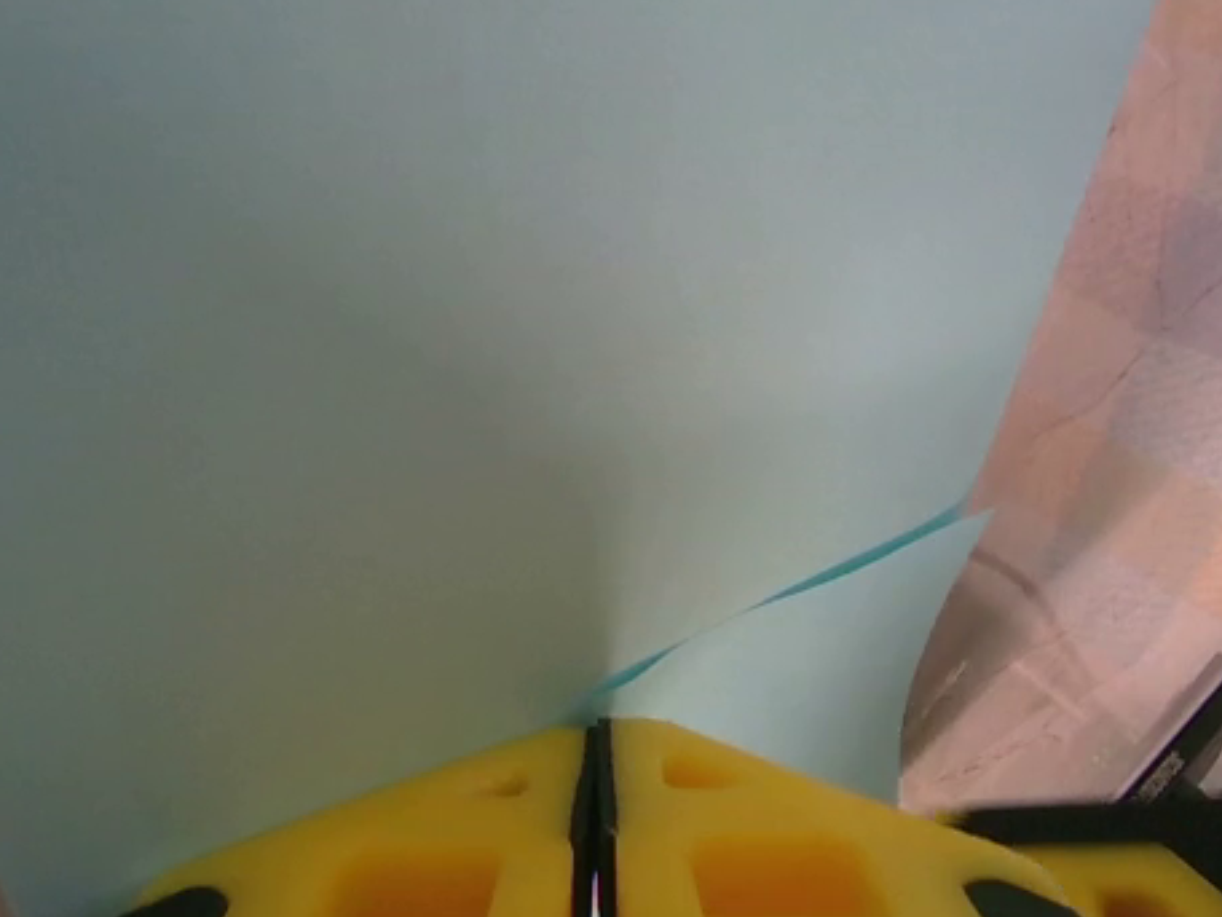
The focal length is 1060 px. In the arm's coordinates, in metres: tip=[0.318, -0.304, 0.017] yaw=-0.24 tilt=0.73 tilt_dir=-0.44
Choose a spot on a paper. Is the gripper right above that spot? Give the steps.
Paper: at (387, 215)
Spot straight below the gripper: (570, 757)
Error right in the image ≈ -0.013 m
Error up in the image ≈ 0.058 m
Image right, in the arm's axes = (cos(yaw), sin(yaw)) = (cos(-0.24), sin(-0.24)) = (0.971, -0.238)
Image up, in the arm's axes = (-sin(yaw), cos(yaw)) = (0.238, 0.971)
Move = error right * image right + error up * image up = -0.013 * (0.971, -0.238) + 0.058 * (0.238, 0.971) = (0.001, 0.059) m
Goal = tip + move = (0.318, -0.304) + (0.001, 0.059) = (0.319, -0.245) m
Length of the move = sqrt(0.001^2 + 0.059^2) = 0.059 m
Lined up (within 0.02 m)? 0.059 >= 0.02, so no
